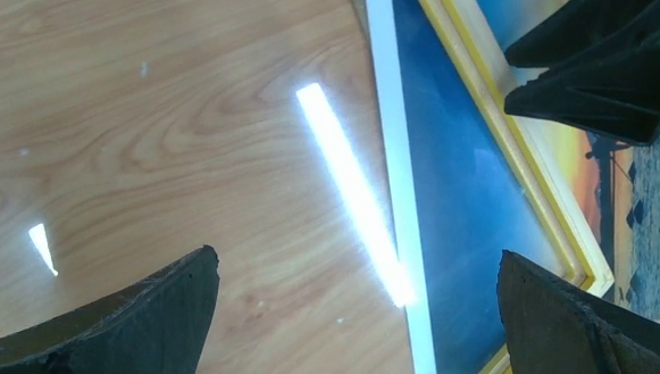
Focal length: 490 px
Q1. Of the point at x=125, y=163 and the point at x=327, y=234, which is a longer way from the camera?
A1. The point at x=327, y=234

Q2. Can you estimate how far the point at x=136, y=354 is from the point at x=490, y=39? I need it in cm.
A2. 26.9 cm

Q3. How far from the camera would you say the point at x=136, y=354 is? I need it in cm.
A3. 9.7 cm

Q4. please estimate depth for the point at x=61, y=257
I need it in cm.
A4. 23.2 cm

